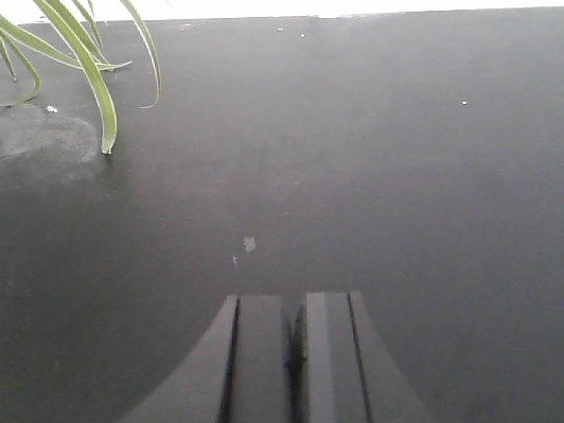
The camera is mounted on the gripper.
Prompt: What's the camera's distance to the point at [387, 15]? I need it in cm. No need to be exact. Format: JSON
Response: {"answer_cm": 73}

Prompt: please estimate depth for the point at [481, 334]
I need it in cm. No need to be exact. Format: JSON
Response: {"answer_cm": 28}

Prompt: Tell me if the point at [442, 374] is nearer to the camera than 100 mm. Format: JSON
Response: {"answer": false}

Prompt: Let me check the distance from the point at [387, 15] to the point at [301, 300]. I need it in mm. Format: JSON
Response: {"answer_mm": 553}

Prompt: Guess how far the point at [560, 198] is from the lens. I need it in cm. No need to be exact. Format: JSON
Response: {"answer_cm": 37}

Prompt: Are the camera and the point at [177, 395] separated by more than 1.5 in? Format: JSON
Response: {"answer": true}

